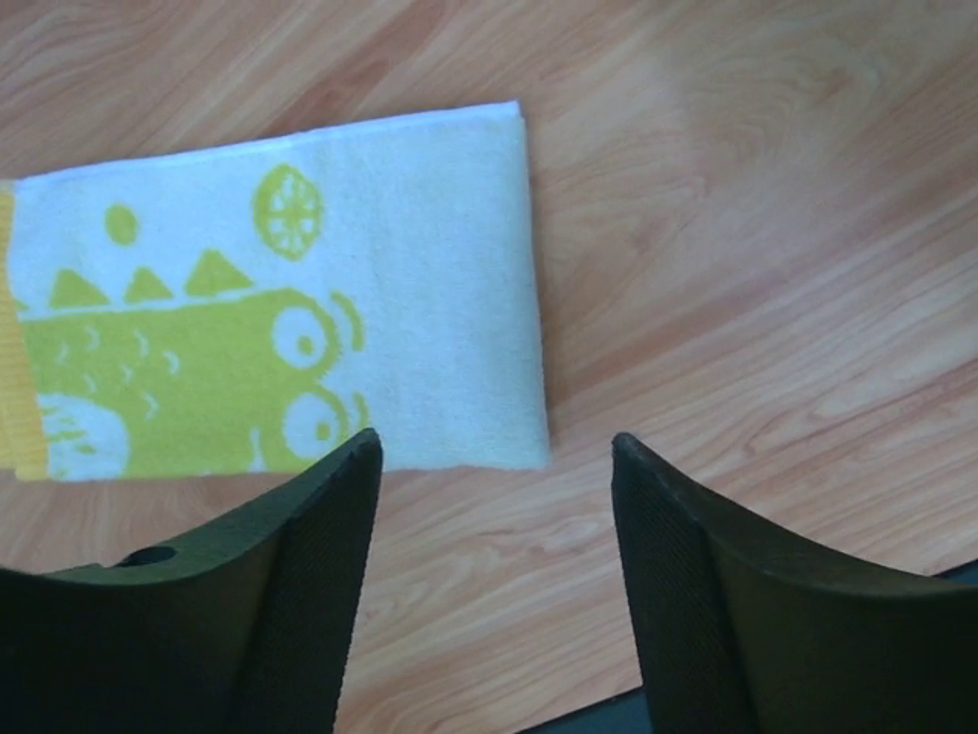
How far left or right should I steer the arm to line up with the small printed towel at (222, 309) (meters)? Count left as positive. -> +0.108
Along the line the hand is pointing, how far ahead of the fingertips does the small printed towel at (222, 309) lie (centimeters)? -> 8.8
